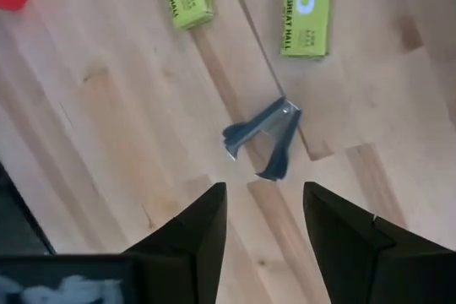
Question: how far forward along the approach axis is the small green box at pixel (306, 13) relative to the finger tips
1) 306 millimeters
2) 160 millimeters
3) 84 millimeters
Answer: 3

Question: side-to-side offset of the small green box at pixel (306, 13) from fingertips
1) left 25 millimeters
2) right 25 millimeters
Answer: 2

